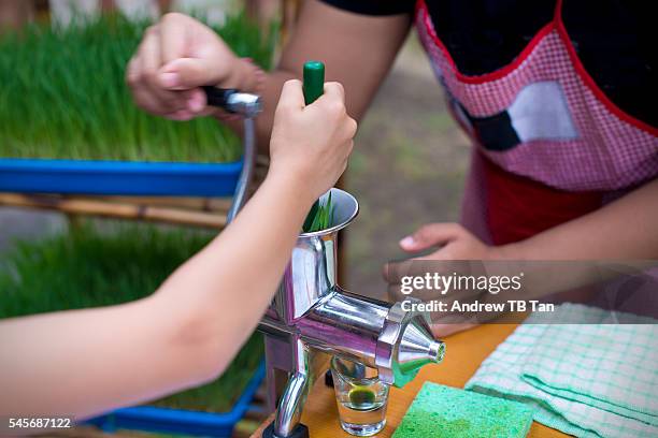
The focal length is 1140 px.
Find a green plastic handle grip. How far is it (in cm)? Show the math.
Location: (313, 81)
Endpoints: (309, 104), (315, 61)
Size in pixels = sqrt((315 - 309)^2 + (104 - 61)^2) = 43 px
Physical size: about 4.2 cm
Depth = focal length * physical size / size in pixels = 1140 * 4.2 / 43 = 111.3 cm
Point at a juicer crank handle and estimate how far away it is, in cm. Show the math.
Location: (233, 101)
Endpoints: (201, 88), (260, 108)
Size in pixels = sqrt((260 - 201)^2 + (108 - 88)^2) = 62 px
Physical size: about 6.5 cm
Depth = focal length * physical size / size in pixels = 1140 * 6.5 / 62 = 119.5 cm
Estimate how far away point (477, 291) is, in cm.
146.8
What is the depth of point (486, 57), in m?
1.65
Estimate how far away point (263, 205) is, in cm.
103.3
